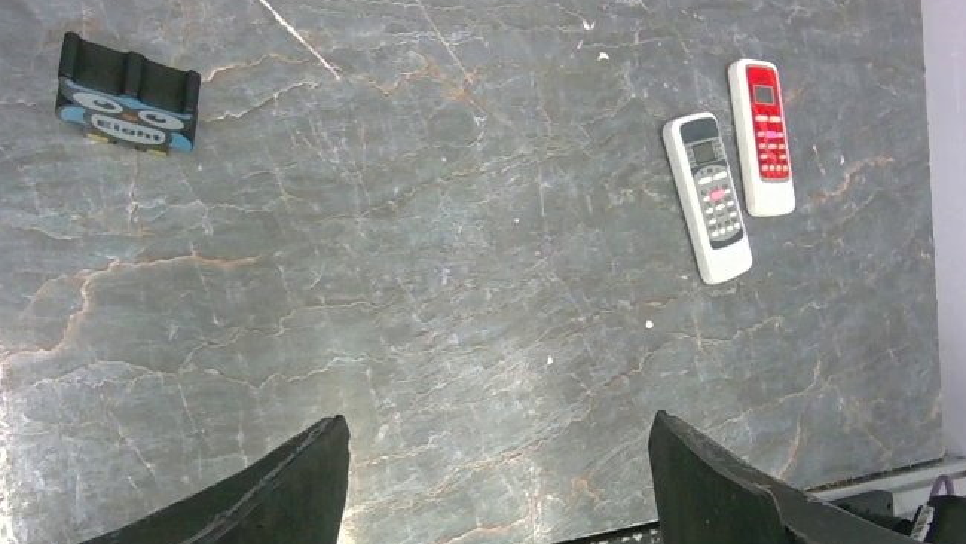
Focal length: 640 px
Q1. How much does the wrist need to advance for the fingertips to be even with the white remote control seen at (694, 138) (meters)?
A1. Approx. 0.370 m.

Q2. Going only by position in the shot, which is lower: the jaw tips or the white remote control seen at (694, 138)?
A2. In the shot, the jaw tips appear lower than the white remote control seen at (694, 138).

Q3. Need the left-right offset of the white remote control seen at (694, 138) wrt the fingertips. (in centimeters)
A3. Roughly 15.0 cm to the right for the white remote control seen at (694, 138).

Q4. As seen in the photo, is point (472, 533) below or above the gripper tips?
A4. Point (472, 533) appears below the gripper tips in the photo.

